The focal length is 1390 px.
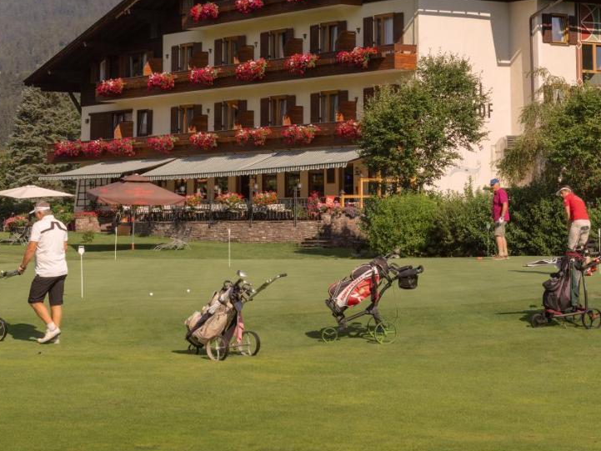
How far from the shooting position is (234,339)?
20217mm

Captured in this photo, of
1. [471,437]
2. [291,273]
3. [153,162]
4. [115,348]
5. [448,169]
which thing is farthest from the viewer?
[153,162]

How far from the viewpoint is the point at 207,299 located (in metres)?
26.0

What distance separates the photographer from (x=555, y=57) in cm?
5845

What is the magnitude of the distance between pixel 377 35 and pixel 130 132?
764 inches

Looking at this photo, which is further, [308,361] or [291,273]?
[291,273]

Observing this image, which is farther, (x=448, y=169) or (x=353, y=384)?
(x=448, y=169)

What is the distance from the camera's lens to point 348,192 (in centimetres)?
6192

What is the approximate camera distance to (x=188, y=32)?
70946mm

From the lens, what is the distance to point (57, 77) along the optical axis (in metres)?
78.3

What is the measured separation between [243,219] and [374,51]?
356 inches

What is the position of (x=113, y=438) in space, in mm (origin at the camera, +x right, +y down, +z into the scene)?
(-1759, 2003, 13152)

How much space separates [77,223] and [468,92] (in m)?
25.4

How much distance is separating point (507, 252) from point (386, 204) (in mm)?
6452

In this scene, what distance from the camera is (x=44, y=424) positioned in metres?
13.8

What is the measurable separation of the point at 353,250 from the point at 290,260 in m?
8.98

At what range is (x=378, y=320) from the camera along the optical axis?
2137 centimetres

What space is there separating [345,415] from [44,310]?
7.29 meters

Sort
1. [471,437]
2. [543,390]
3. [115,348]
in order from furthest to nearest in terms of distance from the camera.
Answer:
[115,348]
[543,390]
[471,437]

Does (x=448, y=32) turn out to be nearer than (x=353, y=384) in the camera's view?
No

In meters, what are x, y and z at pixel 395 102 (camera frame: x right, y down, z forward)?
(3.26, -4.23, 47.73)

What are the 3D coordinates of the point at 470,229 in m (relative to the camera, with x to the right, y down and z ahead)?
(4.93, 0.12, 40.27)

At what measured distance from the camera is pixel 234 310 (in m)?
19.5
